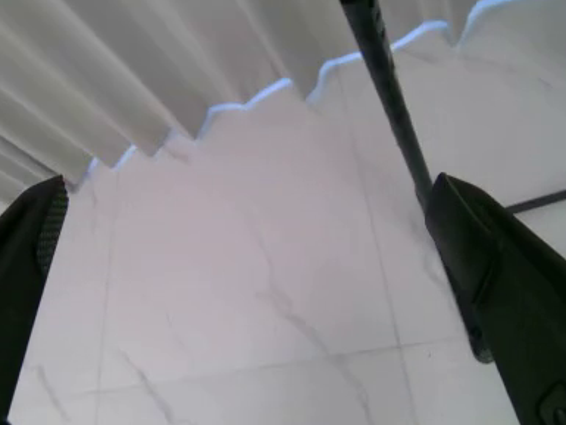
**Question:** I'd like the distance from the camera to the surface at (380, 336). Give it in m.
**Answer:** roughly 1.064 meters

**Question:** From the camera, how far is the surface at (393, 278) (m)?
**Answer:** roughly 1.108 meters

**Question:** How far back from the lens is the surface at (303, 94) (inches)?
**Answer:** roughly 55.1 inches

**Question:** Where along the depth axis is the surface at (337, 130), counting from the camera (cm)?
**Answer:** roughly 133.2 centimeters

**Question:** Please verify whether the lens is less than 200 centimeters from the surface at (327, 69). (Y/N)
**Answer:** Y

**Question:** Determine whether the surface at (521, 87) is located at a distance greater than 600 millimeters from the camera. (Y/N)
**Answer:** Y

